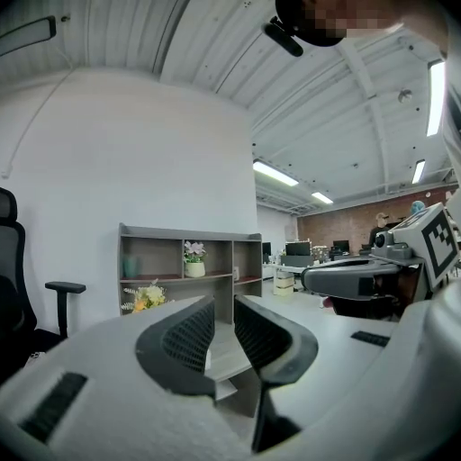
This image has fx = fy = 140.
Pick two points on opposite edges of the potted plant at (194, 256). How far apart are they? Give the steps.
Real span ≈ 18.7 cm
Endpoints: (193, 277), (196, 242)
Span in pixels = √((196 - 193)² + (277 - 242)²) = 35 px
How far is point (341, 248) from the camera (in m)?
3.47
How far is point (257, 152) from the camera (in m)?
2.23
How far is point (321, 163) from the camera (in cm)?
225.1
